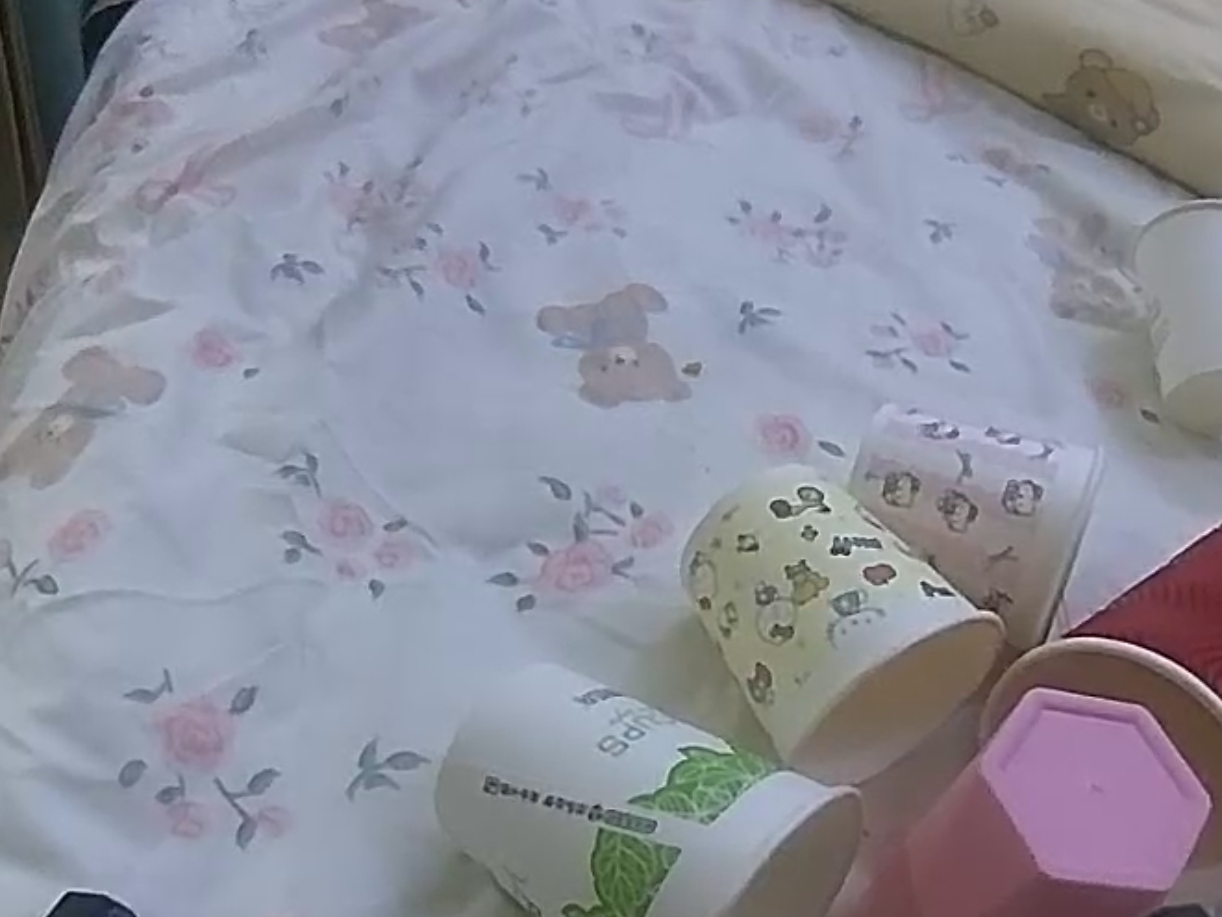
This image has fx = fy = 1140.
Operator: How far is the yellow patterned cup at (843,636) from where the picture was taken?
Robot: 27.4 centimeters
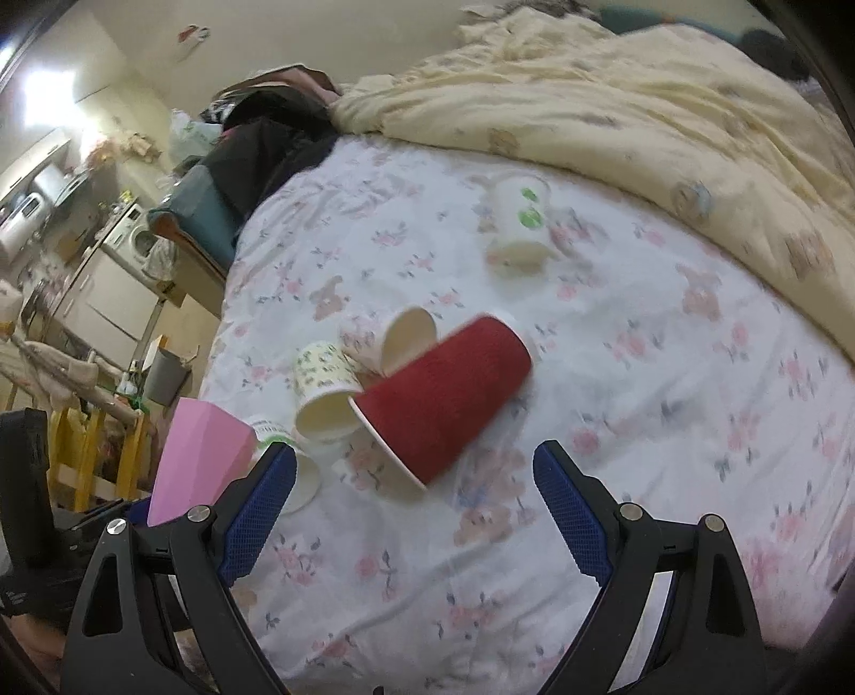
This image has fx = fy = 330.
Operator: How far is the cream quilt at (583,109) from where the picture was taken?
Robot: 32.0 centimeters
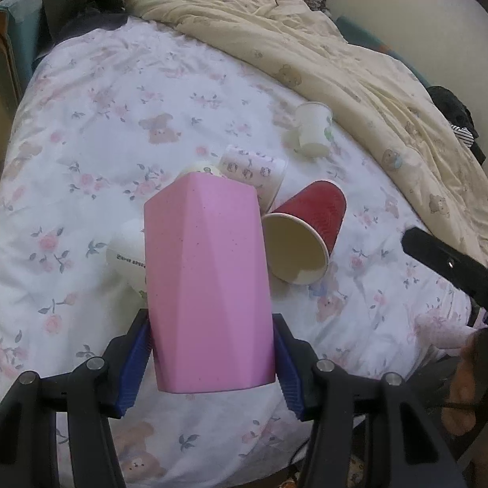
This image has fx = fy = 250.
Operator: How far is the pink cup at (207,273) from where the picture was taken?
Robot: 9.6 centimeters
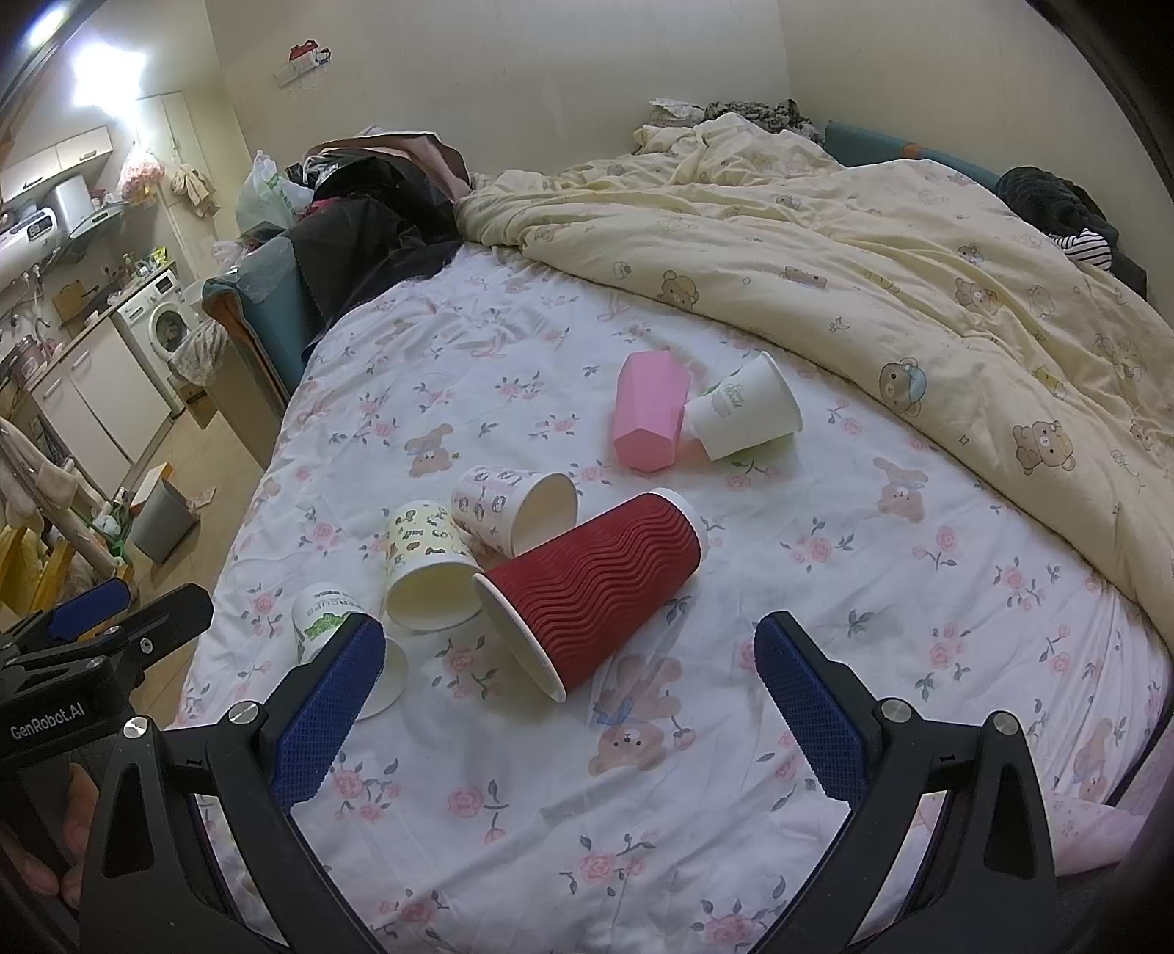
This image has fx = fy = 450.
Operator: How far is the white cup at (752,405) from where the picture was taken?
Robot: 31.9 centimeters
